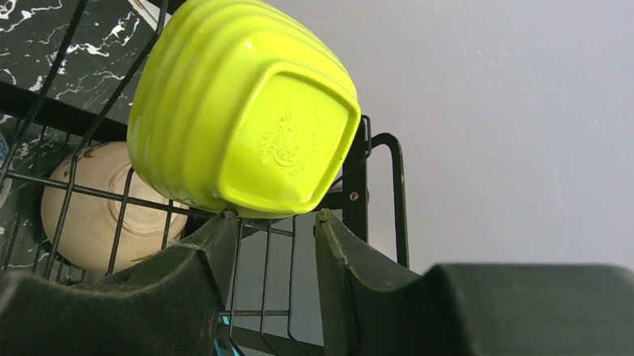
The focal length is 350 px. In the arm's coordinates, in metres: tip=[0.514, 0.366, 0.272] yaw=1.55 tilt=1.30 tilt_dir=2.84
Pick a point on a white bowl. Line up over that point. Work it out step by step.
White bowl: at (88, 232)
Spot straight below the gripper: (273, 215)
Error right in the picture ≈ -0.022 m
Error up in the picture ≈ 0.010 m, after correcting for the viewing angle (in raw pixels, the point is below the landing spot)
Picture right, in the arm's axes = (cos(yaw), sin(yaw)) = (cos(1.55), sin(1.55)) = (0.021, 1.000)
Picture up, in the arm's axes = (-sin(yaw), cos(yaw)) = (-1.000, 0.021)
Move = error right * picture right + error up * picture up = -0.022 * (0.021, 1.000) + 0.010 * (-1.000, 0.021) = (-0.010, -0.022) m
Target = tip + move = (0.514, 0.366) + (-0.010, -0.022) = (0.504, 0.344) m
Length of the move = sqrt((-0.010)^2 + (-0.022)^2) = 0.024 m
Lined up already (within 0.02 m)? 0.024 >= 0.02, so no
